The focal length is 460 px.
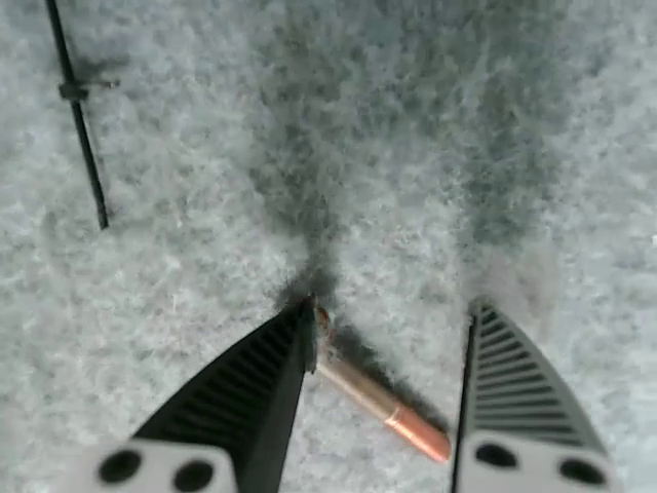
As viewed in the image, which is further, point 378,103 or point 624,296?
point 624,296

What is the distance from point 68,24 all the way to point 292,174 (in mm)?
60

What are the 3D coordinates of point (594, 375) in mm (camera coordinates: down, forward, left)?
(39, 144, -83)

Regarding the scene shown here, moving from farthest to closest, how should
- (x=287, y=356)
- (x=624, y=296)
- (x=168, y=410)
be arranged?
(x=624, y=296) > (x=287, y=356) > (x=168, y=410)

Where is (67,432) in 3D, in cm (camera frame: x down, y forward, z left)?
(5.7, 14.4, 8.1)

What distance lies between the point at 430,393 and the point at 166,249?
0.296ft

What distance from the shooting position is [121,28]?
4.12 inches

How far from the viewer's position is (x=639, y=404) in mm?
149

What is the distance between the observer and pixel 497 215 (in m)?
0.124

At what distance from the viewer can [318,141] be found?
115 mm

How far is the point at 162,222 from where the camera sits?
0.397ft

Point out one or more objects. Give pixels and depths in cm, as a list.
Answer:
- copper bolt [379, 406]: 14.1 cm

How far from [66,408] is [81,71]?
0.319 ft

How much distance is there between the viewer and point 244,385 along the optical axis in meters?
0.099

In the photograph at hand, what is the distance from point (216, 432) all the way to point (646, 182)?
122mm

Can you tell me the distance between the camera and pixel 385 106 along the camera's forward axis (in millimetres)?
113

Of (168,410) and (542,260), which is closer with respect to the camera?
(168,410)

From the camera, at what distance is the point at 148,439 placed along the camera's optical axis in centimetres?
8.1
